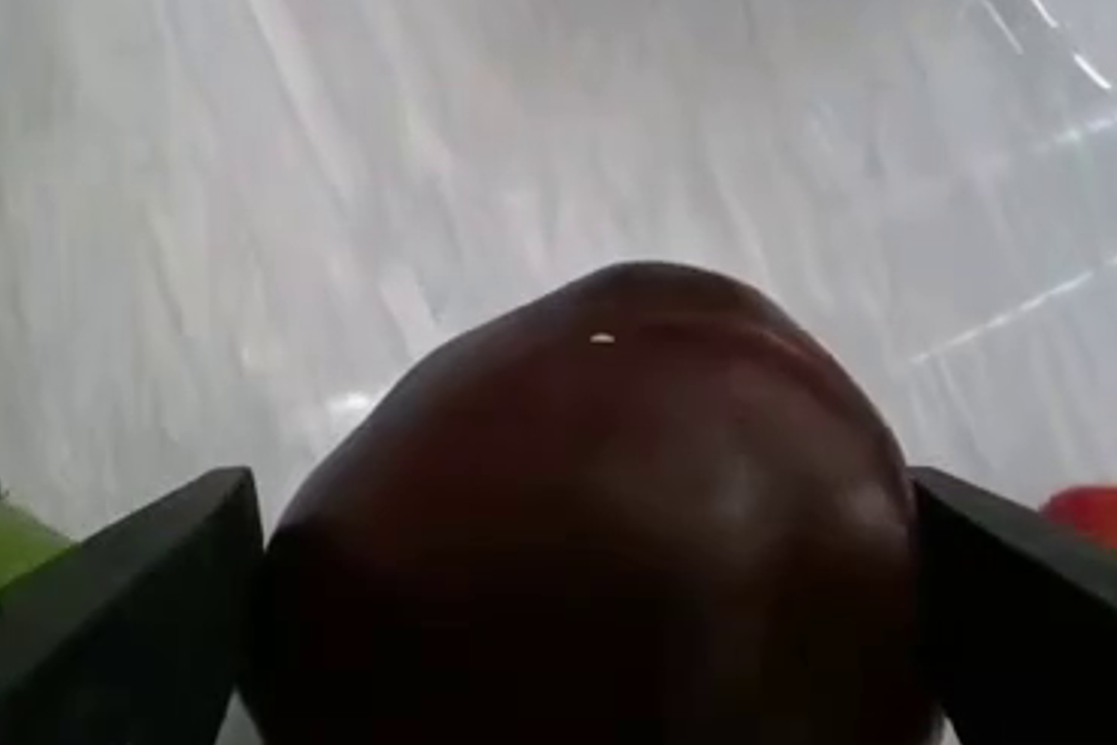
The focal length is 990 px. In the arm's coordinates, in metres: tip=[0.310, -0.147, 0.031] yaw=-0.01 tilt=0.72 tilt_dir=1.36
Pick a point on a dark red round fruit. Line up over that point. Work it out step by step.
Dark red round fruit: at (594, 592)
Going straight down, the gripper lands at: (573, 513)
Offset right in the picture ≈ -0.004 m
Offset up in the picture ≈ -0.010 m
Picture right, in the arm's axes = (cos(yaw), sin(yaw)) = (cos(-0.01), sin(-0.01)) = (1.000, -0.010)
Picture up, in the arm's axes = (-sin(yaw), cos(yaw)) = (0.010, 1.000)
Move = offset right × picture right + offset up × picture up = -0.004 × (1.000, -0.010) + (-0.010) × (0.010, 1.000) = (-0.004, -0.010) m
Goal = tip + move = (0.310, -0.147) + (-0.004, -0.010) = (0.306, -0.157) m
Distance to move = √((-0.004)² + (-0.010)²) = 0.011 m
Lined up already (within 0.02 m)? 0.011 < 0.02, so yes
